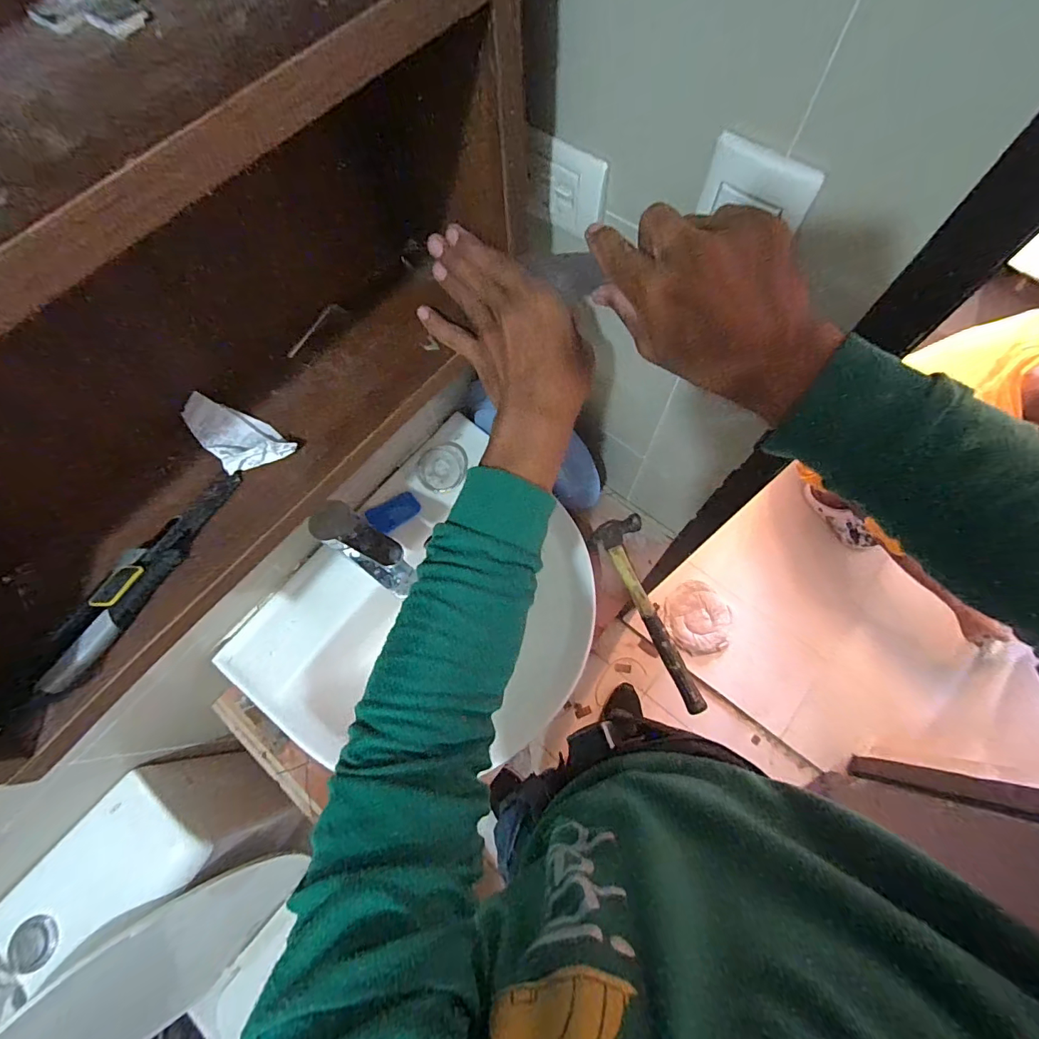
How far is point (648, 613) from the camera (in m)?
0.673
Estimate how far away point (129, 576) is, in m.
0.309
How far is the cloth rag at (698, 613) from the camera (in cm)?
137.2
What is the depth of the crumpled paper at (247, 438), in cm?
35.9
